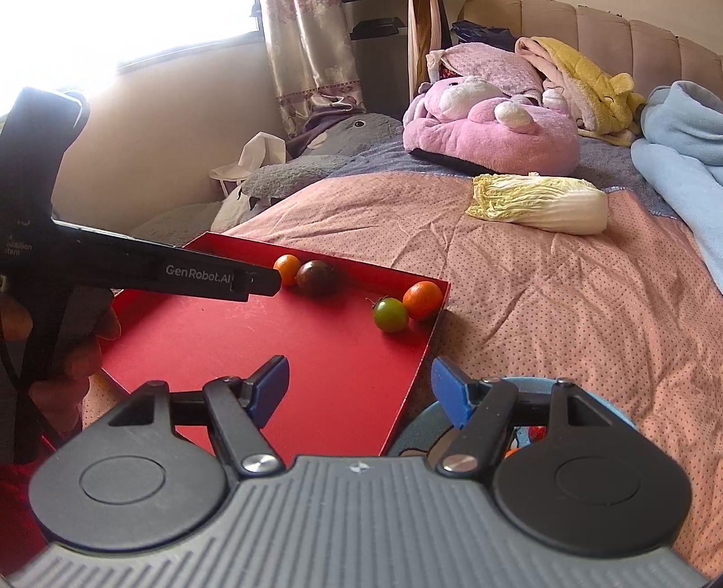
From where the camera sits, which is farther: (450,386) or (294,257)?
(294,257)

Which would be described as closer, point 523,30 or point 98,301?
point 98,301

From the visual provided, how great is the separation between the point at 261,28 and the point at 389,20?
64.1cm

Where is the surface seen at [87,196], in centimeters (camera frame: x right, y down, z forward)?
(-94.3, -30.1, 85.8)

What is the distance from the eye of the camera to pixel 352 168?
2.332ft

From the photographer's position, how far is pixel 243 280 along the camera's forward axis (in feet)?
0.539

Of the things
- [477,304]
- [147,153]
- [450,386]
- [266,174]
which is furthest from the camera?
[147,153]

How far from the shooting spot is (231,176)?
4.175 ft

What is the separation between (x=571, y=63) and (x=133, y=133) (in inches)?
61.89

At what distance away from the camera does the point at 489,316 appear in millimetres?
318

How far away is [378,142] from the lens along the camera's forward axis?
123.8 cm

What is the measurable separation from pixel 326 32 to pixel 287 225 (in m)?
1.286

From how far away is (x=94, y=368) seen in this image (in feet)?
0.440

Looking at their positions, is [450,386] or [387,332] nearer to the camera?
[450,386]

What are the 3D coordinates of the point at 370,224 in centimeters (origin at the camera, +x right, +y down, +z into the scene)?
(1.4, -8.2, 46.9)

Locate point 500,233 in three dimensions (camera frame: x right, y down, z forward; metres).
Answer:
(0.182, -0.065, 0.412)

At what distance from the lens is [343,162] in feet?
3.409

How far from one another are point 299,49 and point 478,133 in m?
1.249

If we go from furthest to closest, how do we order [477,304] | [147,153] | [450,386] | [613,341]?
[147,153]
[477,304]
[613,341]
[450,386]

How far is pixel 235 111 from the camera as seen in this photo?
129.7 centimetres

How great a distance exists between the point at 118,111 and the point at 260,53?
745 mm

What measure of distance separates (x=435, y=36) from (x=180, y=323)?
4.598 ft

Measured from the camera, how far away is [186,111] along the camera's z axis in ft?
3.638
